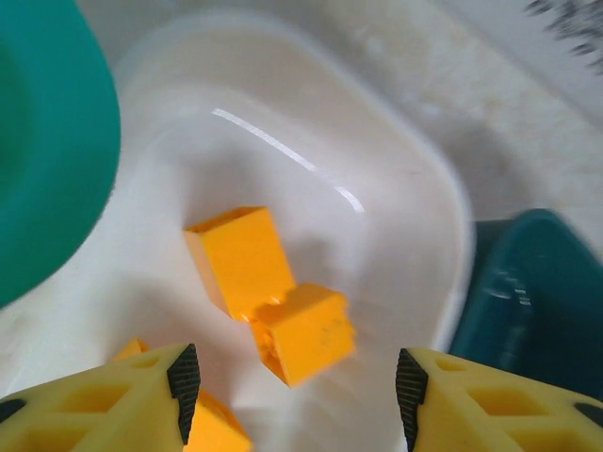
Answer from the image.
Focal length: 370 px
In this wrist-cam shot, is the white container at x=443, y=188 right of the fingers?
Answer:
yep
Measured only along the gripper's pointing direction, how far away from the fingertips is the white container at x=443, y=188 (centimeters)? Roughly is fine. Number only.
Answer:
9
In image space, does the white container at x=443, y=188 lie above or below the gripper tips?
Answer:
above
